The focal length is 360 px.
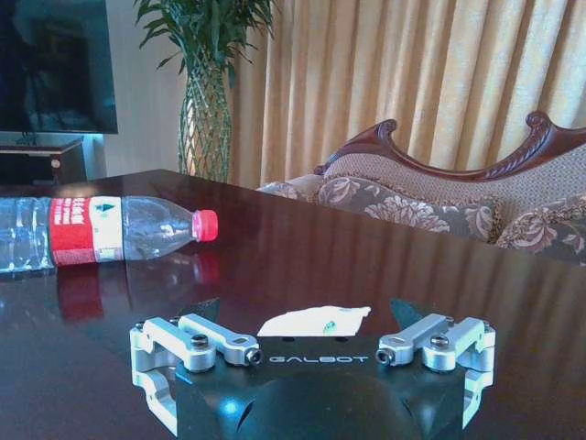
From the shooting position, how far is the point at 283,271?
34.5cm

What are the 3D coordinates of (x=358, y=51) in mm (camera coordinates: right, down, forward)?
(417, -1023, 2147)

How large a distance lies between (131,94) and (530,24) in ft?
7.662

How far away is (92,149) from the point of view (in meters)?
2.378

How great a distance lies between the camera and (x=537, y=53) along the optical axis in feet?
5.492

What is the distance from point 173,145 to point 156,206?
270.3 cm

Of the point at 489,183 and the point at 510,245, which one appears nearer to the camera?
the point at 510,245

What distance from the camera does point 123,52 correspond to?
229.8 centimetres

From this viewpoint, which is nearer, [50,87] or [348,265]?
[348,265]

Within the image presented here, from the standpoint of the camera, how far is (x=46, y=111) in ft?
6.516

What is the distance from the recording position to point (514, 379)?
22.4 centimetres

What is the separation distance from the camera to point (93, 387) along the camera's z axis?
20.5cm

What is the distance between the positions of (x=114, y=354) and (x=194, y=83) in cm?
195.0

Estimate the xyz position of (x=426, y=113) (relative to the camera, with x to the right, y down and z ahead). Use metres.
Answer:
(0.782, -0.620, 2.036)

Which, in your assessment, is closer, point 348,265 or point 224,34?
point 348,265

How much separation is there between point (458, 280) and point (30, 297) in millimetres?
374

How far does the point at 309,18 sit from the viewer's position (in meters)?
2.259

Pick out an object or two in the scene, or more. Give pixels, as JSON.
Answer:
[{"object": "scrap", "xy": [313, 322]}]
